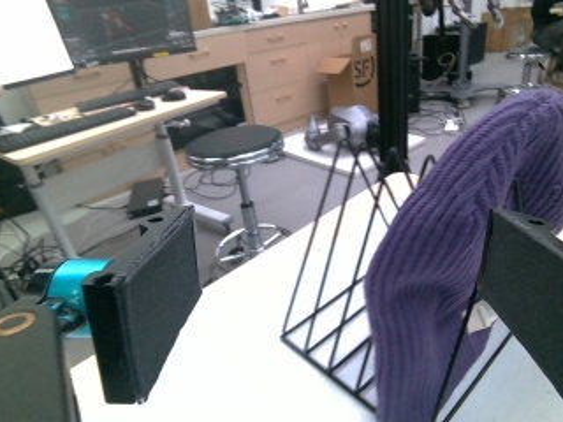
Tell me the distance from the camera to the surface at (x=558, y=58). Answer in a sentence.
The depth is 2.59 meters.
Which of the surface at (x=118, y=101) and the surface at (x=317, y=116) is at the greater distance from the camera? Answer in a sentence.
I'd go with the surface at (x=317, y=116).
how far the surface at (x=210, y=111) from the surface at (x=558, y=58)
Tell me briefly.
Somewhere around 2.50 meters.
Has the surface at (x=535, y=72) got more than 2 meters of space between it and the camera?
yep
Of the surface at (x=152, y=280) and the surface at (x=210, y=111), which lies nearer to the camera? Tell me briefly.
Closer: the surface at (x=152, y=280)
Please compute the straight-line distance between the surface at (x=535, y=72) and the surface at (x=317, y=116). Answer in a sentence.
I'd say 1.92 meters.
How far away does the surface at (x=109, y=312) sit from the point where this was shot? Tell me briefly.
Estimated at 0.07 meters.
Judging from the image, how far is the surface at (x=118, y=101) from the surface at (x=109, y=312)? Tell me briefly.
Roughly 1.71 meters.
